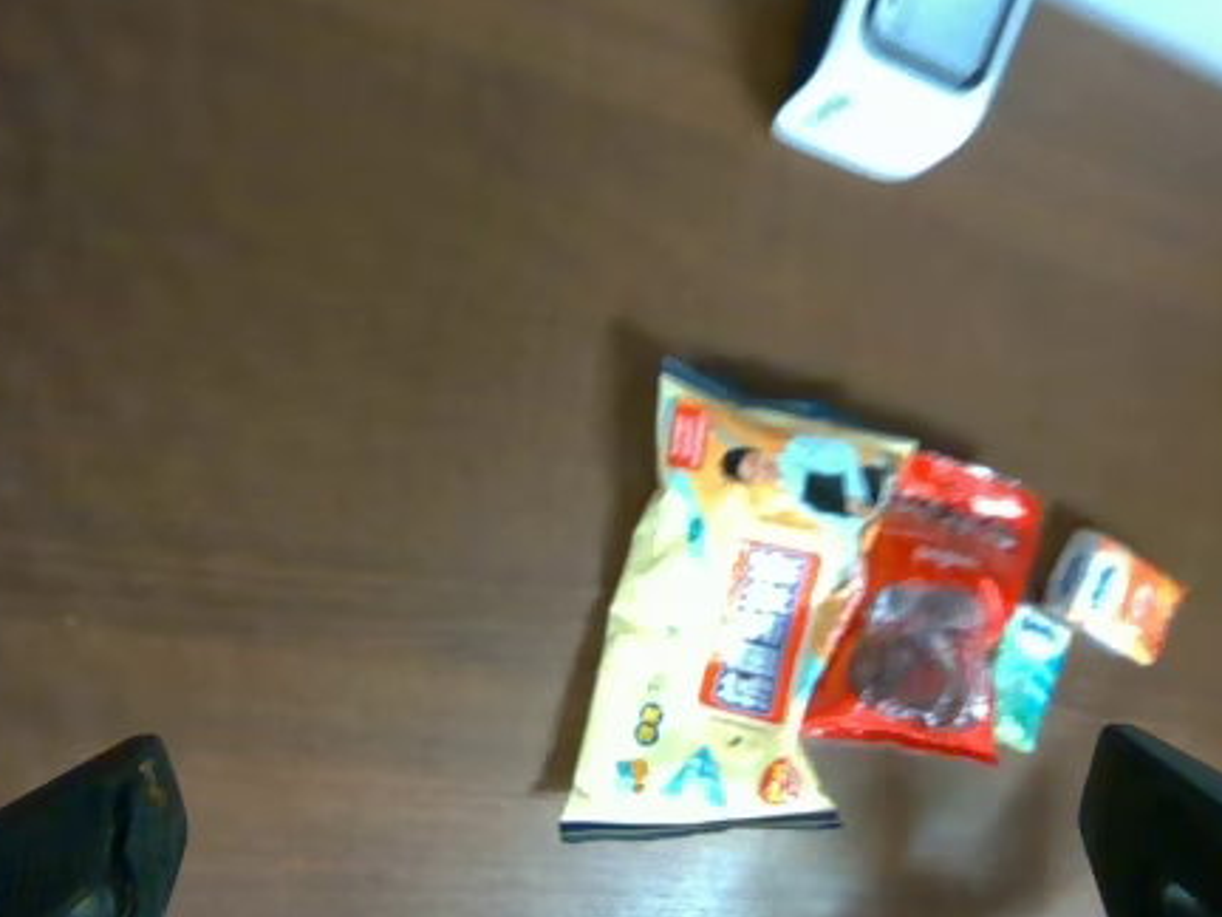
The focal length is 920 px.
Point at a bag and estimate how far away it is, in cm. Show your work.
Pixel: (734, 598)
Edges: (696, 831), (793, 403)
Span in pixels = sqrt((793 - 696)^2 + (831 - 403)^2) = 439 px
True span: about 20.8 cm
Distance from the camera = focal length * true span / span in pixels = 920 * 20.8 / 439 = 43.6 cm
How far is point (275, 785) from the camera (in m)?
0.395
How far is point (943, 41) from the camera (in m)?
0.422
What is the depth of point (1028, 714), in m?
0.507
